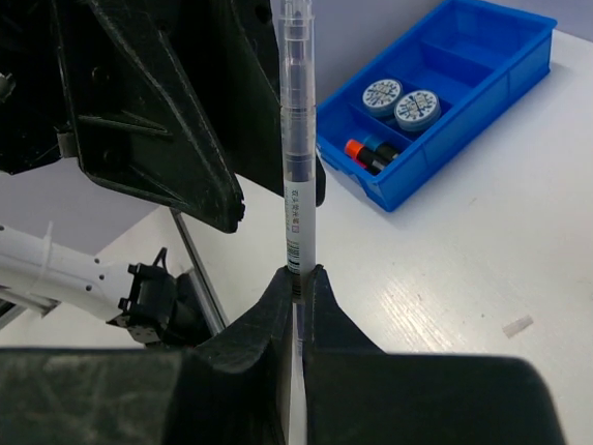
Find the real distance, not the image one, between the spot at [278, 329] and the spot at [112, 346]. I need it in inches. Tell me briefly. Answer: Just about 27.2 inches.
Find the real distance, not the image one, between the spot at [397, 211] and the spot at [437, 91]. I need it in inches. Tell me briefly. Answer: Just about 9.2 inches.
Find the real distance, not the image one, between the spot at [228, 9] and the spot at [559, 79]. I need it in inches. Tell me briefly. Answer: Just about 24.1 inches.
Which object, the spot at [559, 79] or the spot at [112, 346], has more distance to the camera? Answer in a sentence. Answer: The spot at [112, 346] sits farther back.
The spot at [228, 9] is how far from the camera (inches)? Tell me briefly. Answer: Depth: 6.0 inches.
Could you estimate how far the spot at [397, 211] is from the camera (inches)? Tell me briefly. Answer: Close to 22.9 inches.
